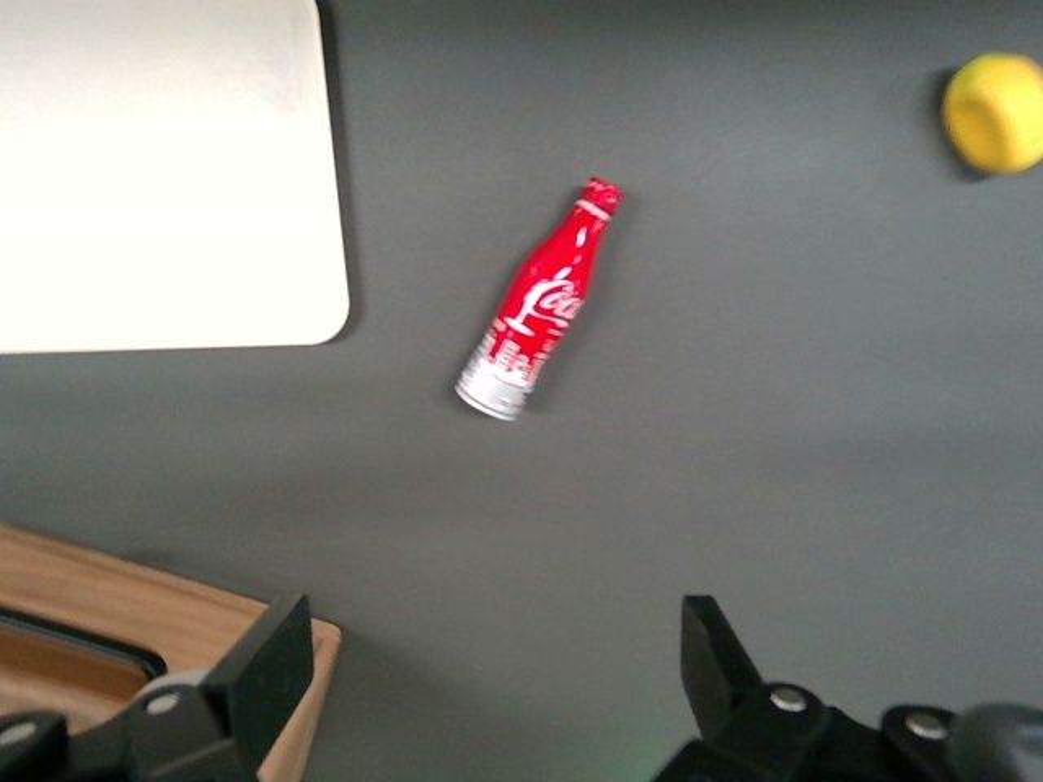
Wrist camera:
Estimate the width of the bottle: is it above 0.029 m?
(1) No
(2) Yes
(2)
In the wrist camera's frame, what's the left/right, up/down and forward/back translation from the red cap at pixel column 603, row 194 to the bottle at pixel column 545, row 297?
(1) left: 0.041 m; down: 0.072 m; forward: 0.003 m
(2) right: 0.041 m; up: 0.072 m; forward: 0.003 m
(3) left: 0.041 m; up: 0.072 m; forward: 0.003 m
(4) right: 0.041 m; down: 0.072 m; forward: 0.003 m
(1)
